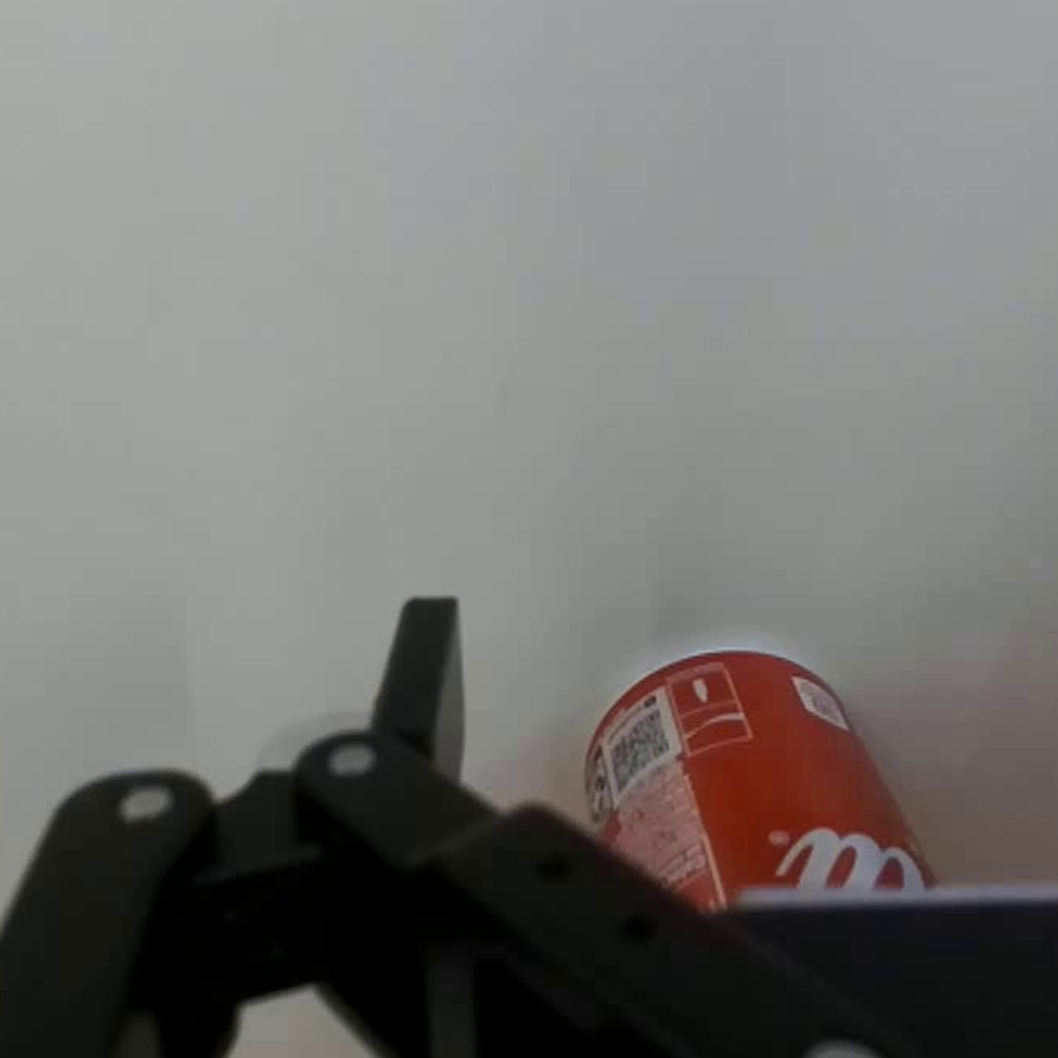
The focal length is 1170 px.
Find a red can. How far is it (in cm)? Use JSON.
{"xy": [739, 799], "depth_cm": 19.1}
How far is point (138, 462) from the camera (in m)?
0.21
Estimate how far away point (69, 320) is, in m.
0.20
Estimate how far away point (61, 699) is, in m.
0.22
